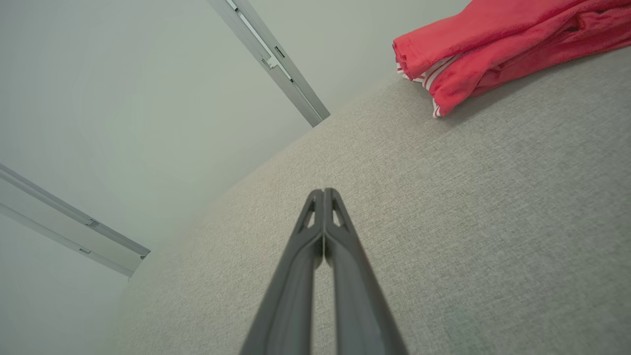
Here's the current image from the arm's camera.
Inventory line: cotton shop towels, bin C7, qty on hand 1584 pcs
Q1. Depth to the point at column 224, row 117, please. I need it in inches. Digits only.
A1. 27.0

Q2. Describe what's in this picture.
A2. A closed gray gripper points over a light gray textured surface with a folded red cloth item at the upper right, and pale walls or ceiling with metallic strips in the background.

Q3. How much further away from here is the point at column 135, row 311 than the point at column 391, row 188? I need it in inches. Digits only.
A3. 7.0

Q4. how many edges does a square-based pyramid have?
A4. A square-based pyramid has 8 edges.

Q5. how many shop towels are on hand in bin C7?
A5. There are 1584 pcs on hand.

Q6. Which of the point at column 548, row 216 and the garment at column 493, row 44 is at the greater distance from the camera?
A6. garment at column 493, row 44

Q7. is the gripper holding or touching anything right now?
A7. No, the jaws look closed with nothing between them.

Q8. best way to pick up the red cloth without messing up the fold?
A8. Pinch all the layers together, lift slowly

